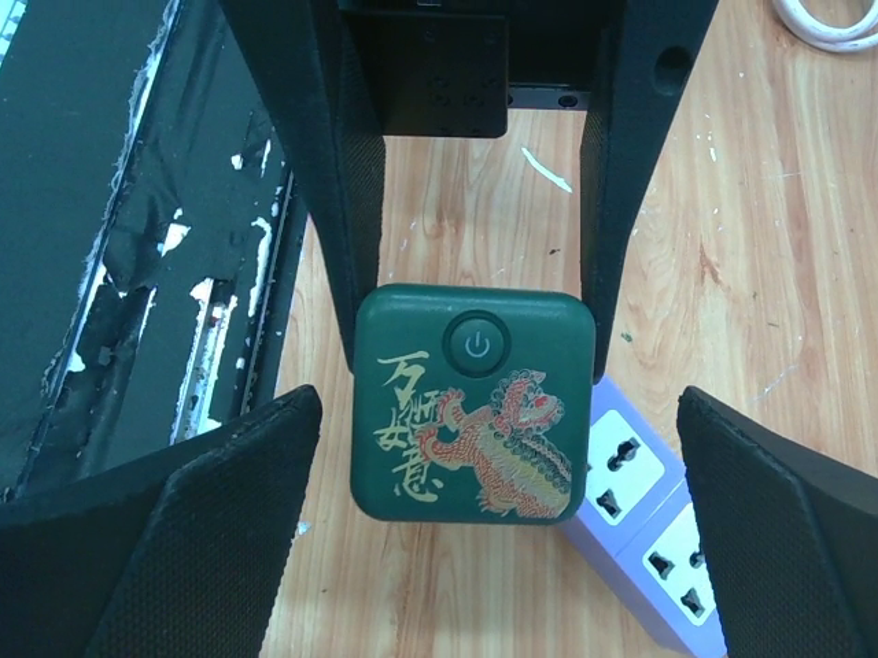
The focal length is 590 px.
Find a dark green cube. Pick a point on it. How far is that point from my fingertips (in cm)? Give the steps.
Where the fingertips would meet: pixel (496, 403), depth ≈ 14.9 cm
Dark green cube: pixel (475, 355), depth ≈ 13.5 cm
Ahead = object depth − fingertip depth = 13.5 − 14.9 = -1.4 cm
Right of the fingertips ≈ -0.4 cm
Down from the fingertips ≈ -1.3 cm
Distance = √(ahead² + right² + down²) = √((-1.4)² + (-0.4)² + (-1.3)²) = 2.0 cm
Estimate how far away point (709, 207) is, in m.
0.328
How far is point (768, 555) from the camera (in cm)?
9.5
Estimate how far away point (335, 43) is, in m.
0.129
